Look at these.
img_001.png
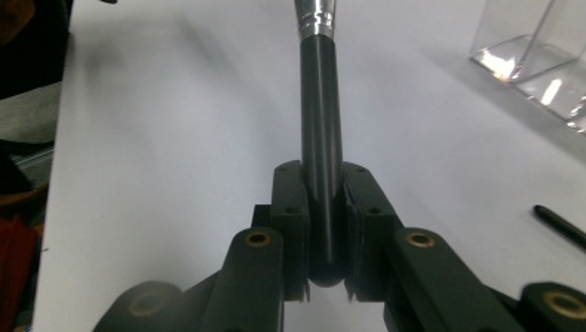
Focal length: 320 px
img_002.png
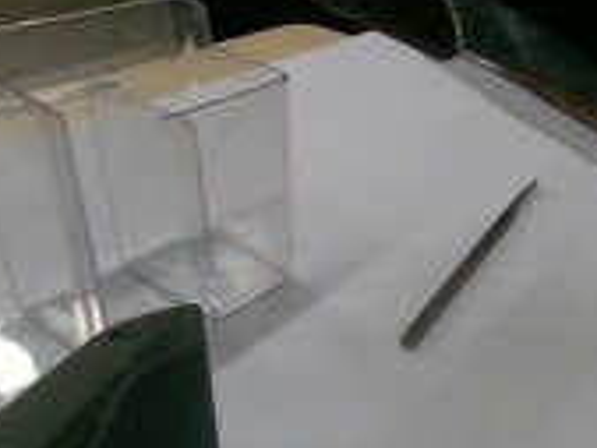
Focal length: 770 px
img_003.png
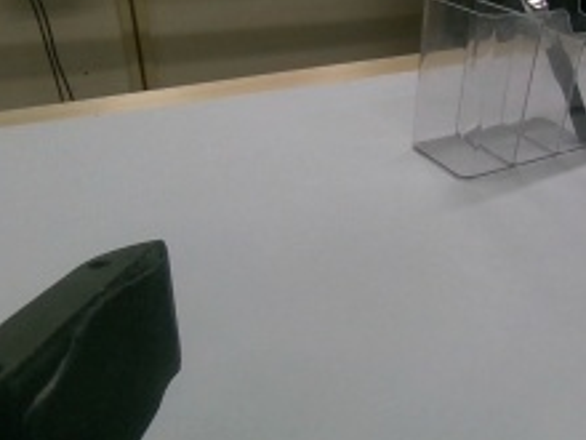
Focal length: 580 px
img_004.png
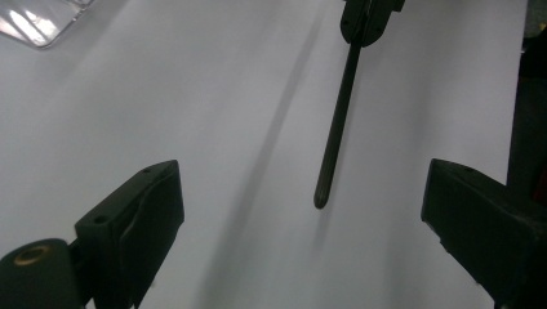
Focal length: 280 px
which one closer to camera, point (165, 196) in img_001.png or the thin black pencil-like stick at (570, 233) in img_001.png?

thin black pencil-like stick at (570, 233) in img_001.png

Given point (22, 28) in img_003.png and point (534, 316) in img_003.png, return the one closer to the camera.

point (534, 316) in img_003.png

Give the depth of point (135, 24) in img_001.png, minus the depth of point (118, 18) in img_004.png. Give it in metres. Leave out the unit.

0.152

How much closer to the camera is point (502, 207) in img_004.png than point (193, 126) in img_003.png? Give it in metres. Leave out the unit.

0.352

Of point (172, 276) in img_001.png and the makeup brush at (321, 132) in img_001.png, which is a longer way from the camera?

point (172, 276) in img_001.png

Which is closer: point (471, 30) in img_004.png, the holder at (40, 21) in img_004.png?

holder at (40, 21) in img_004.png

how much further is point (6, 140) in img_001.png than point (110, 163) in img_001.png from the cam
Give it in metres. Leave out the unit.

0.988

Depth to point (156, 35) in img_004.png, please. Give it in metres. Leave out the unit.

0.195

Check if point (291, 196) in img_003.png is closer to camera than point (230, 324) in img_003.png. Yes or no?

No.

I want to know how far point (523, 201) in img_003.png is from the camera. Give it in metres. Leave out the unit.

0.327

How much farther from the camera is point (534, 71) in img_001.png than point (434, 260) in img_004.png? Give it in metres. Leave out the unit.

0.042

